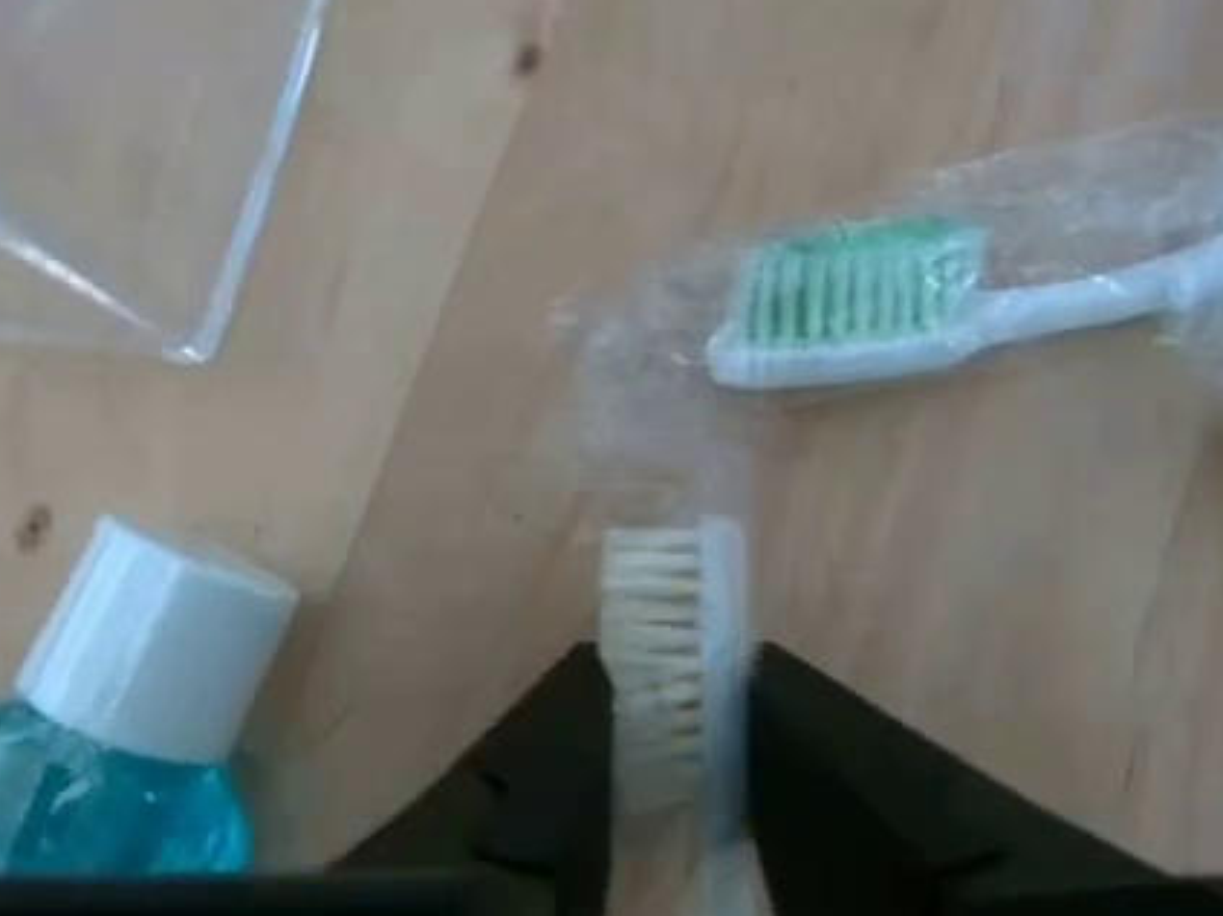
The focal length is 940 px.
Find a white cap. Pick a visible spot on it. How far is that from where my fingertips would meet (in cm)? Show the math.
Where the fingertips would meet: pixel (673, 676), depth ≈ 11.0 cm
White cap: pixel (157, 642), depth ≈ 9.1 cm
Forward = object depth − fingertip depth = 9.1 − 11.0 = -1.9 cm
Right of the fingertips ≈ -5.2 cm
Down from the fingertips ≈ -0.6 cm
Distance = √(forward² + right² + down²) = √((-1.9)² + (-5.2)² + (-0.6)²) = 5.6 cm
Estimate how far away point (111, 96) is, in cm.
11.4
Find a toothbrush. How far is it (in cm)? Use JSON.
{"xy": [863, 310], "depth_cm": 10.2}
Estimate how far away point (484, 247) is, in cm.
11.3
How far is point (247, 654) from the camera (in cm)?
9.8
